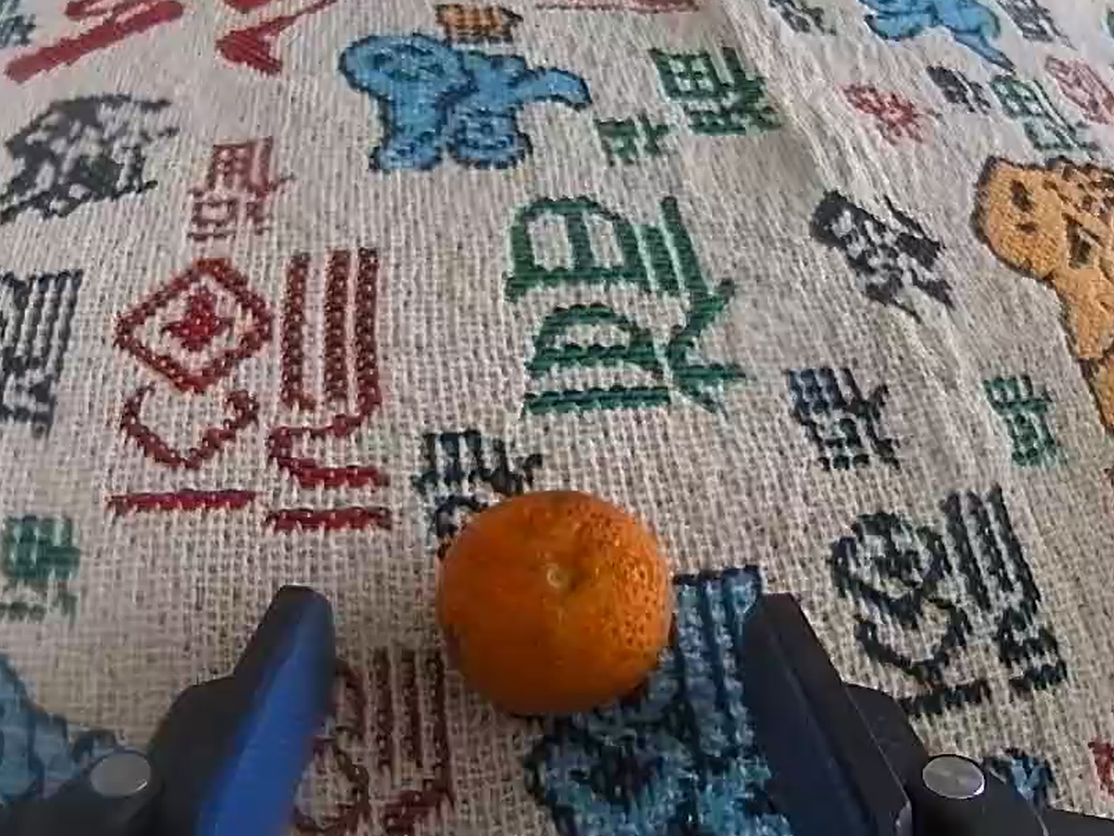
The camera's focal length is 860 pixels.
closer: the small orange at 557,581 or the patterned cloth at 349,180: The small orange
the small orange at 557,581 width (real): 3.1 centimetres
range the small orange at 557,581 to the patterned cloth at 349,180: 10.6 centimetres
